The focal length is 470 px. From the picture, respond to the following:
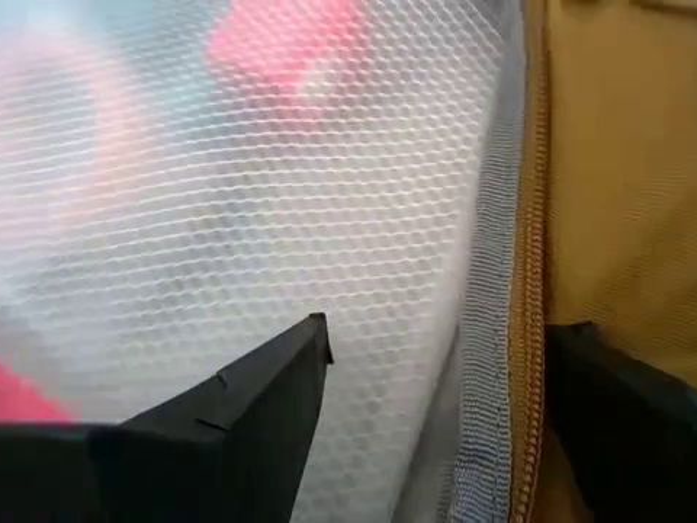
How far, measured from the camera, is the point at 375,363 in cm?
11.0

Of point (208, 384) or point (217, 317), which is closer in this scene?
point (208, 384)

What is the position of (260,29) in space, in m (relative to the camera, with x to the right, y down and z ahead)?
(-0.025, -0.068, 0.140)

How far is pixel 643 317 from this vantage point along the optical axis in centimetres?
9.4

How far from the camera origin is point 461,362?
0.107 meters

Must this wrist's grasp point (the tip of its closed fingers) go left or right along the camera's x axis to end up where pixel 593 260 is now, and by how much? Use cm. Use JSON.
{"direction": "right", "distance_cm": 3.4}

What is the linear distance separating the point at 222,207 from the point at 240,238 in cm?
1.0

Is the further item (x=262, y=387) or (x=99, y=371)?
(x=99, y=371)

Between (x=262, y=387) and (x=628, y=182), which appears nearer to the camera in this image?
(x=262, y=387)

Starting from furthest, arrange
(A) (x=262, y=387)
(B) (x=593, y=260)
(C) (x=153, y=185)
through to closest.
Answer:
(C) (x=153, y=185) → (B) (x=593, y=260) → (A) (x=262, y=387)

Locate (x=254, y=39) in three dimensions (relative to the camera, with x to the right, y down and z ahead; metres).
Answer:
(-0.027, -0.064, 0.140)

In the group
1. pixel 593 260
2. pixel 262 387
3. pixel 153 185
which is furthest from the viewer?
pixel 153 185

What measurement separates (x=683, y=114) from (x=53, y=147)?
0.171m

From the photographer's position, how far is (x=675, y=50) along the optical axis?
109 mm

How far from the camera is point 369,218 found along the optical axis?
0.119m

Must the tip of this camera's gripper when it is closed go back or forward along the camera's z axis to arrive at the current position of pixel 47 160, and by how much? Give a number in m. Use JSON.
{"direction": "forward", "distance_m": 0.037}

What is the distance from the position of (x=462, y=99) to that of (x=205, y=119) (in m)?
0.072

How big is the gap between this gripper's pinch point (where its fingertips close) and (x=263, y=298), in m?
0.044

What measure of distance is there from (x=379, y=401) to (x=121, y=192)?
0.091m

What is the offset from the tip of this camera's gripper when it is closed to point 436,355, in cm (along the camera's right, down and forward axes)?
(0.1, 0.2, 0.0)

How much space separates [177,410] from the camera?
0.214 ft

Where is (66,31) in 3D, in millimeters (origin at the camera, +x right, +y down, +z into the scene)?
(-90, -74, 158)

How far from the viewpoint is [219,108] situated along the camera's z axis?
0.447ft

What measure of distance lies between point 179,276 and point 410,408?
0.068 m

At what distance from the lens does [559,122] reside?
0.110 meters

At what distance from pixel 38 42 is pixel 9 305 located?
8.7cm

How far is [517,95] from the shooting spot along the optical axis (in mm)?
116
